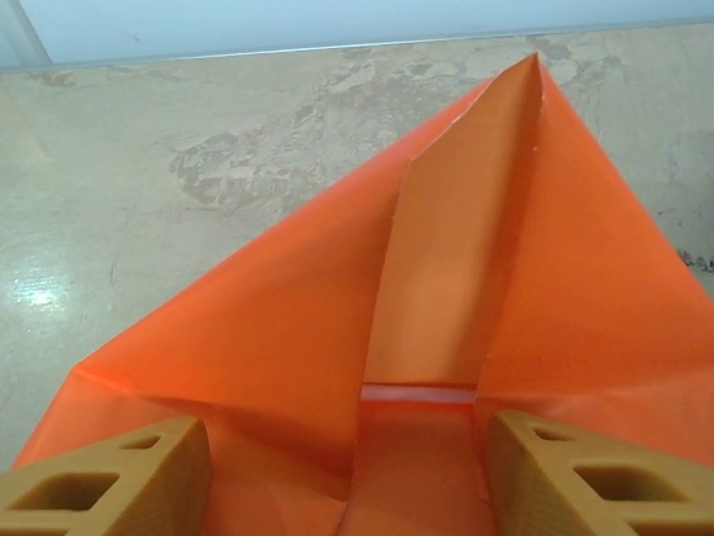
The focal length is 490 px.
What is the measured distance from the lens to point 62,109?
40.7 cm

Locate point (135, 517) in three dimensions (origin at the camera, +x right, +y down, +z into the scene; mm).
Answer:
(-30, 34, 66)

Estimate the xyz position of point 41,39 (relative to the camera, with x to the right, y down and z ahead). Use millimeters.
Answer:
(-335, -242, 500)

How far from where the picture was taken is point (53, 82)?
432 mm

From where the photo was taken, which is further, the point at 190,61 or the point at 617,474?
the point at 190,61

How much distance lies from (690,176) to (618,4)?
275 millimetres

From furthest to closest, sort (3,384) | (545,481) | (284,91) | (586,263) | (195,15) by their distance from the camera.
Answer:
(195,15) > (284,91) > (3,384) > (586,263) > (545,481)

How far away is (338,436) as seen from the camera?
95 millimetres

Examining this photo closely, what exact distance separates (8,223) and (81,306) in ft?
0.34

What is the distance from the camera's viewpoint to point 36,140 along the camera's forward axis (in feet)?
1.26

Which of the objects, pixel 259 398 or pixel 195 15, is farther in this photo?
pixel 195 15

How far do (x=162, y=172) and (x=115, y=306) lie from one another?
116mm

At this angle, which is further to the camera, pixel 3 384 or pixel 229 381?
pixel 3 384

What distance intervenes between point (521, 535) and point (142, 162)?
1.195 feet

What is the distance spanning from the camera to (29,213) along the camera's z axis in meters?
0.34

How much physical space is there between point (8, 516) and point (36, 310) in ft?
0.90

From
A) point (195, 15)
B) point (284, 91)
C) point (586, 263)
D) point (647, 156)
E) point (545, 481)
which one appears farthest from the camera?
point (195, 15)

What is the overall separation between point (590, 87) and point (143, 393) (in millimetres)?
431

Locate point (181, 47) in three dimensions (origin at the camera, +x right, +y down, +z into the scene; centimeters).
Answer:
(-18.8, -23.6, 51.3)

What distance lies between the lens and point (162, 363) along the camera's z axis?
9.2 centimetres

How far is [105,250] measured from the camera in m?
0.32

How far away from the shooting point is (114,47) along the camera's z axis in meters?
0.51

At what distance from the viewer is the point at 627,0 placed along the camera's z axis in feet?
1.69
